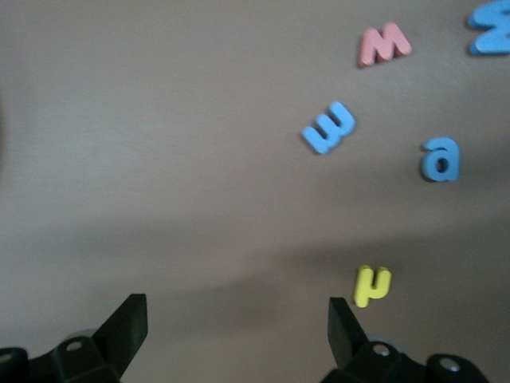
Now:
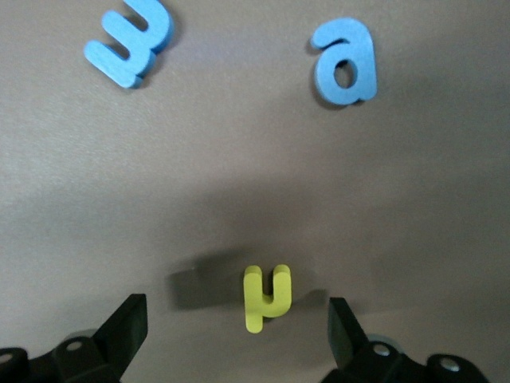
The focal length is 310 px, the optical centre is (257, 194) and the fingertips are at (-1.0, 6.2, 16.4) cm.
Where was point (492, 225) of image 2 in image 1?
out of view
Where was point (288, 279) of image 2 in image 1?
[388, 276]
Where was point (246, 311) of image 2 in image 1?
[357, 293]
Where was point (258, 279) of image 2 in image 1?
[370, 273]
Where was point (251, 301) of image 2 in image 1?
[361, 286]
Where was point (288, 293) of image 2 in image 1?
[387, 285]
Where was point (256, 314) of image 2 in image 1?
[364, 295]
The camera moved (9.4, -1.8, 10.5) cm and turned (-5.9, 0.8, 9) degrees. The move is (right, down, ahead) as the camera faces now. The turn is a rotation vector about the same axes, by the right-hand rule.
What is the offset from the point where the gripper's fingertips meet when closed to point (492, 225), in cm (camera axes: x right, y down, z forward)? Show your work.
Match in image 1: out of view, so can't triangulate
Estimated depth ≈ 14.5 cm
Right of the camera = (x - centre x) × depth / focal length = (492 - 257) × 14.5 / 310 = 11.0 cm
Down from the camera = (y - centre y) × depth / focal length = (225 - 194) × 14.5 / 310 = 1.4 cm
Offset = (right, down, depth) - fingertips = (11.0, 1.4, 14.5) - (-1.0, 6.2, 16.4) = (12.0, -4.8, -1.9) cm
Between the fingers? no
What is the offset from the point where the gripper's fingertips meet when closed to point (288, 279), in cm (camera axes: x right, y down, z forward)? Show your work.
Match in image 1: (388, 276)
Lens distortion: small
With the camera's turn undone = (388, 276) rotated by (5.9, -0.8, -9) degrees = (389, 222)
Disparity in x = 389 - 288 = 101 px
Pixels from centre = 389 - 257 = 132 px
Depth = (focal length × move right - pixels from centre × move ahead) / disparity = (310 × 9.4 - 132 × 10.5) / 101 = (2914 - 1386) / 101 = 1528 / 101 = 15.1 cm
Right of the camera = (x - centre x) × depth / focal length = (288 - 257) × 15.1 / 310 = 1.5 cm
Down from the camera = (y - centre y) × depth / focal length = (279 - 194) × 15.1 / 310 = 4.1 cm
Offset = (right, down, depth) - fingertips = (1.5, 4.1, 15.1) - (-1.0, 6.2, 16.4) = (2.5, -2.1, -1.3) cm
Between the fingers? no
